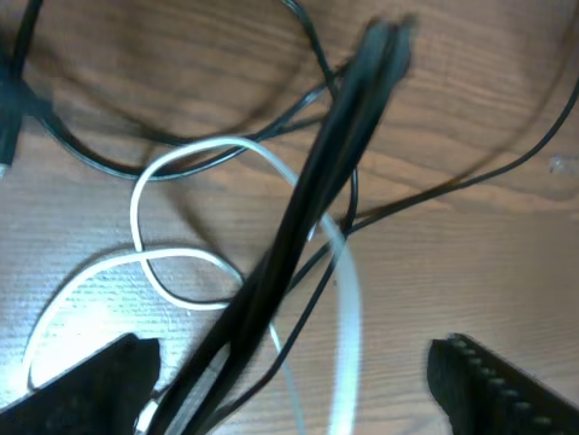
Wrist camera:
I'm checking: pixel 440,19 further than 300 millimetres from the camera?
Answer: no
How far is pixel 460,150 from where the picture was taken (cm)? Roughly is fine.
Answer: It's about 28 centimetres away.
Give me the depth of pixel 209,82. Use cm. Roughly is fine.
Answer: 21 centimetres, roughly.
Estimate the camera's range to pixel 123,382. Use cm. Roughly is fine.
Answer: Approximately 8 centimetres.
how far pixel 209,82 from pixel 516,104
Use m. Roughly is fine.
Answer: ~0.23 metres
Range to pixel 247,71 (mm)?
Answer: Pixel 247,71 sits about 212 millimetres away.
